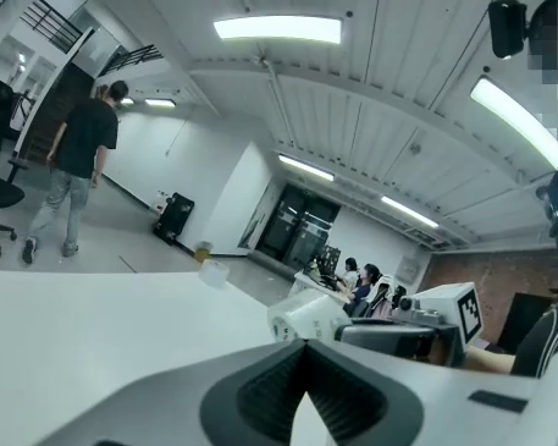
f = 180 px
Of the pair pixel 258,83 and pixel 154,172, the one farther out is pixel 154,172.
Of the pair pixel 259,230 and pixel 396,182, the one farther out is pixel 259,230.
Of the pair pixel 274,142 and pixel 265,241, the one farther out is pixel 265,241.
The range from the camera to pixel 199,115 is 345cm.
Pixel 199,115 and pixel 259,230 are 278cm apart.
